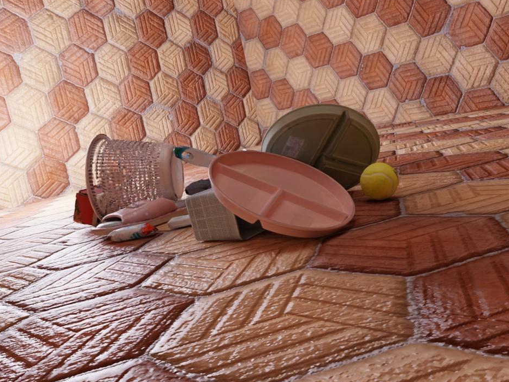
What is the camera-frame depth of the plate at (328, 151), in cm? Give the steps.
Opposite edges: (279, 118), (375, 162)
Actual span parallel to the image plane ≈ 20.3 cm
Span in pixels = √((375 − 279)² + (162 − 118)²) = 106 px
Focal length ≈ 500 px
Depth = focal length × actual span / span in pixels = 500 × 20.3 / 106 = 95.8 cm
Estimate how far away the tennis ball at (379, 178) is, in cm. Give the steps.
Opposite edges: (359, 181), (399, 181)
Actual span parallel to the image plane ≈ 6.8 cm
Span in pixels = 399 − 359 = 40 px
Depth = focal length × actual span / span in pixels = 500 × 6.8 / 40 = 85.0 cm
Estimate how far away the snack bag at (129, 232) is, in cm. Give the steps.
Opposite edges: (108, 237), (156, 227)
Actual span parallel to the image plane ≈ 9.8 cm
Span in pixels = √((156 − 108)² + (237 − 227)²) = 49 px
Depth = focal length × actual span / span in pixels = 500 × 9.8 / 49 = 100.0 cm
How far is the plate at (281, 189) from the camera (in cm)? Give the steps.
Opposite edges: (208, 170), (352, 218)
Actual span parallel to the image plane ≈ 23.1 cm
Span in pixels = √((352 − 208)² + (218 − 170)²) = 152 px
Depth = focal length × actual span / span in pixels = 500 × 23.1 / 152 = 76.0 cm
